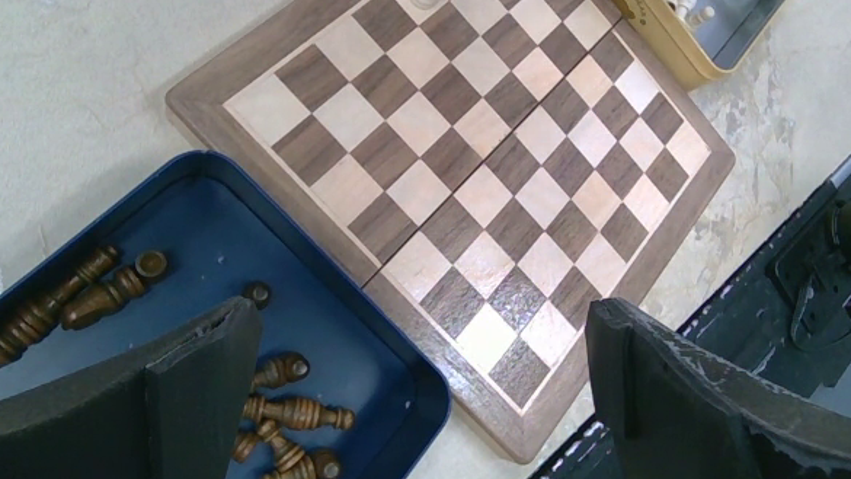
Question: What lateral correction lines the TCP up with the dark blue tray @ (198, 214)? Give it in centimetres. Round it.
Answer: 13 left

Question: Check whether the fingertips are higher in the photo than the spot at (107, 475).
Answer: yes

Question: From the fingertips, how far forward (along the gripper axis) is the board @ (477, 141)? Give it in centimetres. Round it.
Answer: 21

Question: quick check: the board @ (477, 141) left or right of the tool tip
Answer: right

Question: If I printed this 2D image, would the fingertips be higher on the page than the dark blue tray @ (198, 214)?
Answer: no

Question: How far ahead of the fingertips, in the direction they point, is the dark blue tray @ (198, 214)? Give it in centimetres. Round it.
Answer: 14

